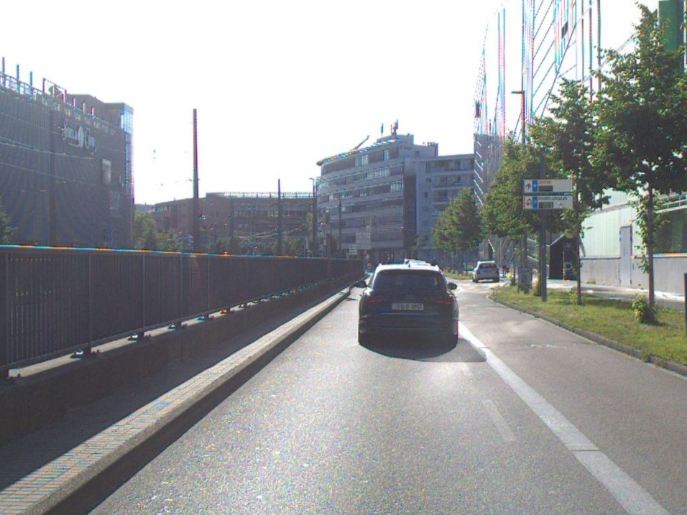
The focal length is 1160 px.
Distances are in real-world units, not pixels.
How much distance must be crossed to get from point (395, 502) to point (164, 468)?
2041 mm

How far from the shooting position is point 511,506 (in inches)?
289

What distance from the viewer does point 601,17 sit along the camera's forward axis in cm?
6046

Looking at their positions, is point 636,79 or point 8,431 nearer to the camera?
point 8,431

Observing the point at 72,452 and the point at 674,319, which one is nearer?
the point at 72,452

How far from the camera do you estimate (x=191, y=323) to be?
18.0m

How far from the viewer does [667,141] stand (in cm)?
2608

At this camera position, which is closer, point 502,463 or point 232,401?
point 502,463

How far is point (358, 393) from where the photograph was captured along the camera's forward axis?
13.6 meters

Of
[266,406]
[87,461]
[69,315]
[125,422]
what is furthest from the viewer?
[266,406]

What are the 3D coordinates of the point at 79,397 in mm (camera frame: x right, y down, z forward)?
(-2336, 1187, 10482)

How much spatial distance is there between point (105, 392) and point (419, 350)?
31.7 feet

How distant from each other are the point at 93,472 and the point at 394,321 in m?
12.6

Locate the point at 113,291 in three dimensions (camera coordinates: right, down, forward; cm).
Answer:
(-244, 34, 1253)

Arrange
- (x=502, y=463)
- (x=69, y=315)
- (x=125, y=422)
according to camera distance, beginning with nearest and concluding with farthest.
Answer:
(x=502, y=463) < (x=125, y=422) < (x=69, y=315)

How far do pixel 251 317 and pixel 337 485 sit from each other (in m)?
15.0

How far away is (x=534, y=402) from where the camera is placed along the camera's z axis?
41.5 ft

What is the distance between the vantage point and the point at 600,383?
14.7 m

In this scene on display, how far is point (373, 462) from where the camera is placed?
8.82 meters

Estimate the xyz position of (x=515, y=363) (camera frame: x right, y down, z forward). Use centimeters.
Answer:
(265, 156, 1773)

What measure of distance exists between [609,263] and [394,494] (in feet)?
172

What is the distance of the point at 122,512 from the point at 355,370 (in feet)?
29.9

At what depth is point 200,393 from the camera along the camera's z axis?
12112 mm
